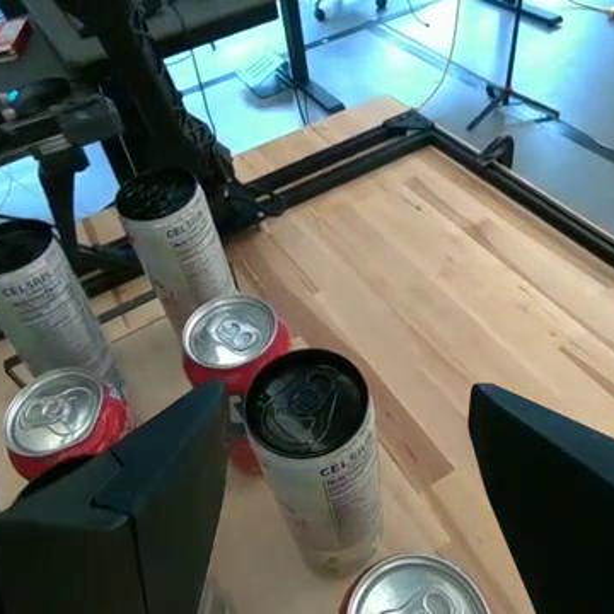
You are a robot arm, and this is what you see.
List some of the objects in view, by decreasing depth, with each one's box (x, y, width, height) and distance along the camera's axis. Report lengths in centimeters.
1. black tripod stand: [466, 0, 93, 131], 264.4 cm
2. red soda can: [182, 293, 110, 183], 31.3 cm
3. red soda can: [3, 368, 132, 111], 29.1 cm
4. white Celsius can: [244, 348, 138, 227], 23.5 cm

